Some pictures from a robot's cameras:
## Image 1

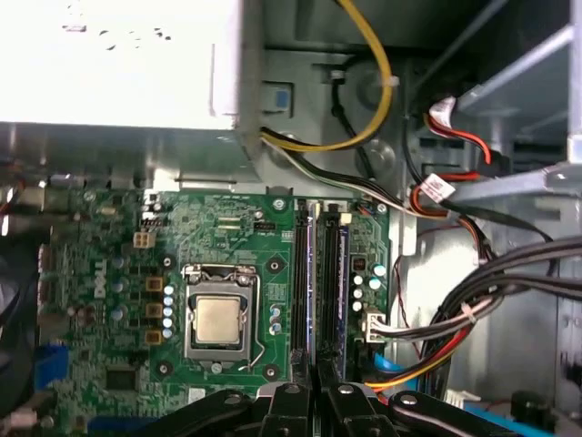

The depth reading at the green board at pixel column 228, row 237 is 25.3 centimeters.
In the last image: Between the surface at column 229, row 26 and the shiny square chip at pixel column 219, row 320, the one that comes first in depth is the surface at column 229, row 26.
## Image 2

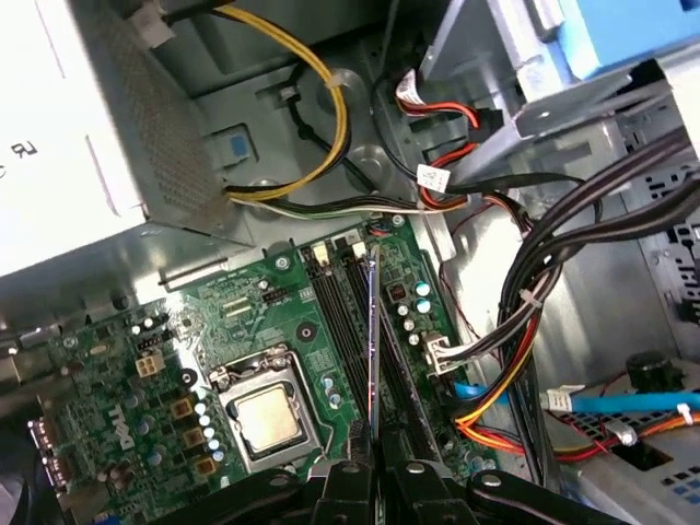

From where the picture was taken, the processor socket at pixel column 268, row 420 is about 24.9 centimeters away.
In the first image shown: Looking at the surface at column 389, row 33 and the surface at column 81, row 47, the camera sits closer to the surface at column 81, row 47.
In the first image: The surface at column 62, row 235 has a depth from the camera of 24.9 centimeters.
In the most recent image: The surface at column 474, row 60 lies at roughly 19.9 centimeters from the camera.
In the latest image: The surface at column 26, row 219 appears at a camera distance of 11.3 centimeters.
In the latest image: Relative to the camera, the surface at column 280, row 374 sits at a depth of 25.1 centimeters.
